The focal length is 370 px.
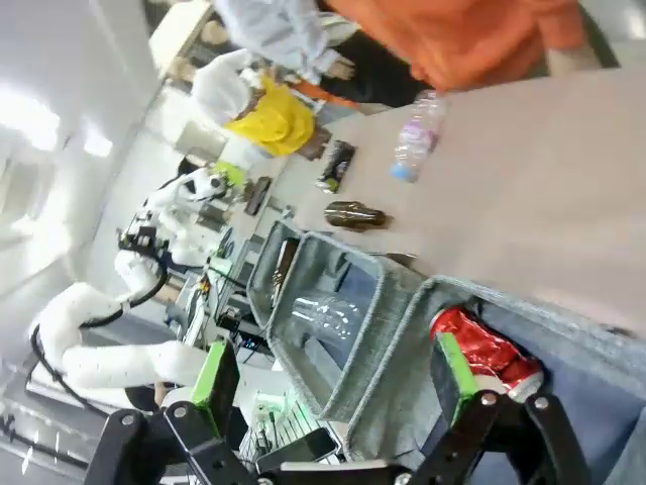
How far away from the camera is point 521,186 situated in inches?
15.49

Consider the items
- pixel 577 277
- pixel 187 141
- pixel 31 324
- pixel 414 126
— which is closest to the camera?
pixel 577 277

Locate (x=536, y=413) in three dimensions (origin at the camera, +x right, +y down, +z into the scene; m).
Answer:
(0.065, 0.050, 0.091)

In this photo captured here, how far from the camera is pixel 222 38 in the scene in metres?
2.43

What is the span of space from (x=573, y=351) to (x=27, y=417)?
144.79 inches

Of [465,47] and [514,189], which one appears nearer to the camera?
[514,189]

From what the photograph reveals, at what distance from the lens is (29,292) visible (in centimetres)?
285.4

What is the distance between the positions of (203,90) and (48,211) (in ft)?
6.95

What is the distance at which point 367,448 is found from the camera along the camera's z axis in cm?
36.3

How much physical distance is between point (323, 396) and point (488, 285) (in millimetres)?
286

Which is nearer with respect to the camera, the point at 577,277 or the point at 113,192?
the point at 577,277

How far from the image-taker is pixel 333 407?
42.3cm

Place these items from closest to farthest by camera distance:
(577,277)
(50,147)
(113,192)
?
(577,277) → (50,147) → (113,192)

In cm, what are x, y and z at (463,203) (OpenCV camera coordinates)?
(19.4, -6.4, 48.0)

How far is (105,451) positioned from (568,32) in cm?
61.5

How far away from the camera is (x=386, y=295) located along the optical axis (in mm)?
416

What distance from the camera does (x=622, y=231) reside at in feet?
0.84

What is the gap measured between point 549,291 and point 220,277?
216.1 cm

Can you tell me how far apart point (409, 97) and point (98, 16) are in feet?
8.61

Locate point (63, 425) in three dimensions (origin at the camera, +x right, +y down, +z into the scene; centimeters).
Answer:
(-228.1, 153.6, 233.8)

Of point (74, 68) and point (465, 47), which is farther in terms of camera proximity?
point (74, 68)

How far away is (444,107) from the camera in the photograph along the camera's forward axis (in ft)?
1.96

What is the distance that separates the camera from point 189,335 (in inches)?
93.73
